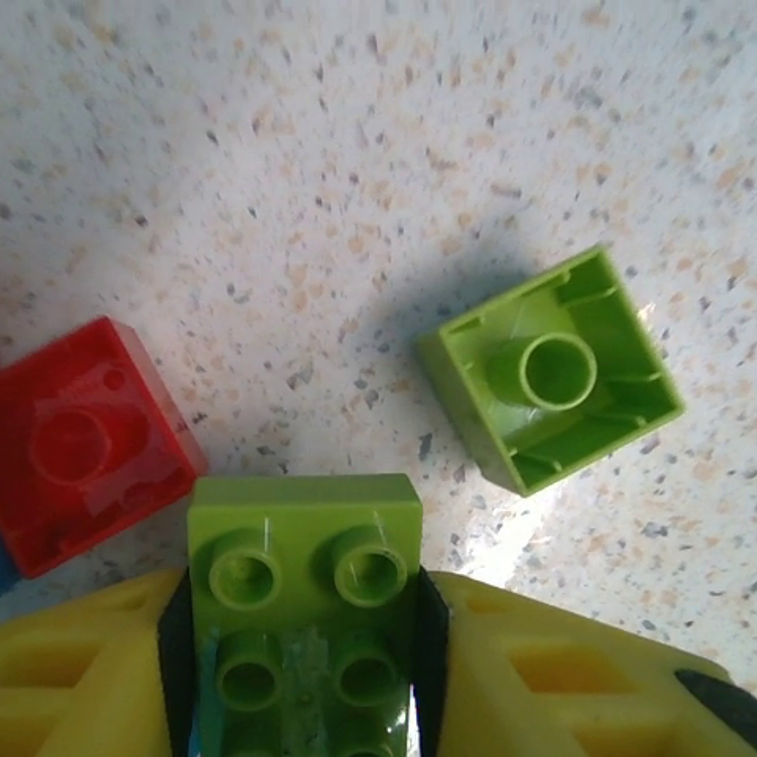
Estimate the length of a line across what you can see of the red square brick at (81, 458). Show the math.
Physical size ≈ 3.1 cm
Edges: (26, 357), (120, 530)
Size in the image = √((120 - 26)² + (530 - 357)²) = 197 px
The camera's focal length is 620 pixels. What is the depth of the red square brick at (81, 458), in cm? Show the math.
Distance = focal length · physical size / size in the image = 620 · 3.1 / 197 = 9.8 cm
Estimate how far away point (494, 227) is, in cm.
12.5
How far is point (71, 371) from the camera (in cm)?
10.0
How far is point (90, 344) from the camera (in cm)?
9.9
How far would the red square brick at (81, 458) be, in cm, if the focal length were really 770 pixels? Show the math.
Distance = focal length · physical size / size in the image = 770 · 3.1 / 197 = 12.1 cm
